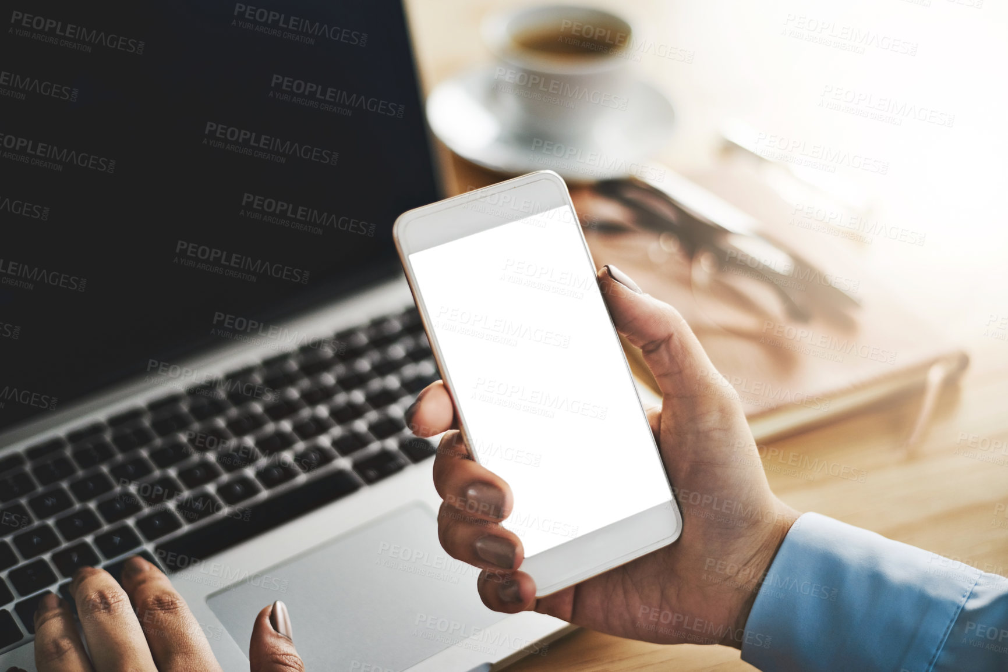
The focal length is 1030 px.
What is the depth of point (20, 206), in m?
0.425
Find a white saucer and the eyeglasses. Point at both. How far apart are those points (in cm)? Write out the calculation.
White saucer: pixel (533, 149), depth ≈ 57.2 cm
Eyeglasses: pixel (724, 260), depth ≈ 51.4 cm
Gap across the image ≈ 11.4 cm
Depth gap = 57.2 - 51.4 = 5.8 cm
Total distance = √(gap across the image² + depth gap²) = √(11.4² + 5.8²) = 12.8 cm
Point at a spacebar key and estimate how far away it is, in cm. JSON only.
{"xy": [254, 520], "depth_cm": 41.9}
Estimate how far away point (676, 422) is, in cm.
41.8
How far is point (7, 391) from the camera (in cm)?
43.8
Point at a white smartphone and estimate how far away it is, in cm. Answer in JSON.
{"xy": [538, 376], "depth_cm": 39.4}
